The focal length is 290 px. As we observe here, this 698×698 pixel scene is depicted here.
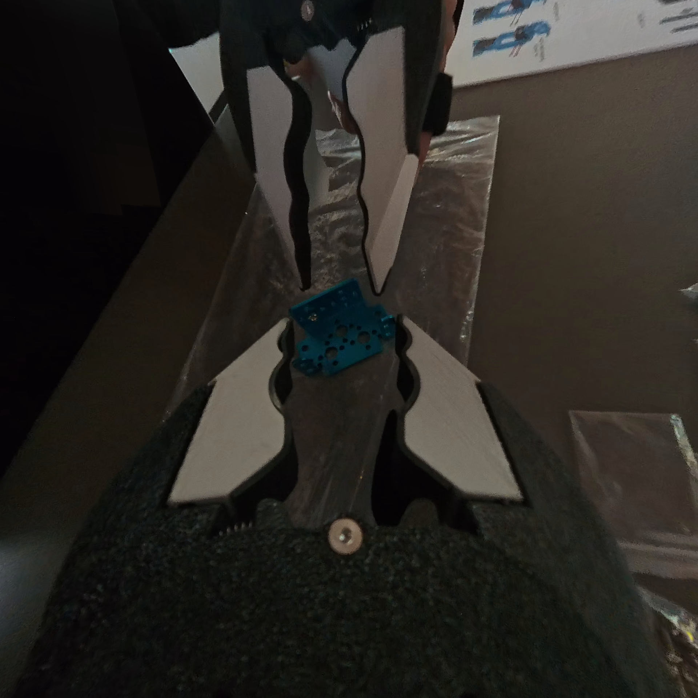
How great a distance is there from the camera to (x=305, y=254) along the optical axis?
0.169 meters

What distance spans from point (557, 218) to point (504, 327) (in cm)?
7.4

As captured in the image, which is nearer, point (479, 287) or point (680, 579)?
point (680, 579)

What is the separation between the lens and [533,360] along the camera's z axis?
0.146 metres

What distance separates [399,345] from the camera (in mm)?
128

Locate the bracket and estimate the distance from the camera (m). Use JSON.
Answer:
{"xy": [340, 340], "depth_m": 0.172}

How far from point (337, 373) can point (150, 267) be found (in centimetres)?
19.2

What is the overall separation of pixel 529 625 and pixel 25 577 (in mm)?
276

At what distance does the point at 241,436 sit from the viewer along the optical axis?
0.246 ft

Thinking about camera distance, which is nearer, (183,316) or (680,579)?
(680,579)

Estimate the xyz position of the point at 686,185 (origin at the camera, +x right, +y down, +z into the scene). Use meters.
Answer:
(0.179, -0.087, 0.155)

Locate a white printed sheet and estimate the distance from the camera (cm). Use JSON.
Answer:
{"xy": [566, 37], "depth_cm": 20.9}

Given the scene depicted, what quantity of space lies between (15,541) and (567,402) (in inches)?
13.10

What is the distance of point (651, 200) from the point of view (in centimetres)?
15.7

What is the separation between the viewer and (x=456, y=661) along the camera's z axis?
39 mm

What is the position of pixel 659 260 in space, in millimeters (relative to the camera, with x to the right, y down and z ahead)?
(155, -44, 147)

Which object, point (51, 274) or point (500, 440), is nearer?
point (500, 440)

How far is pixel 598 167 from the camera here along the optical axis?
17.1 cm

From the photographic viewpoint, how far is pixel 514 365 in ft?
0.484
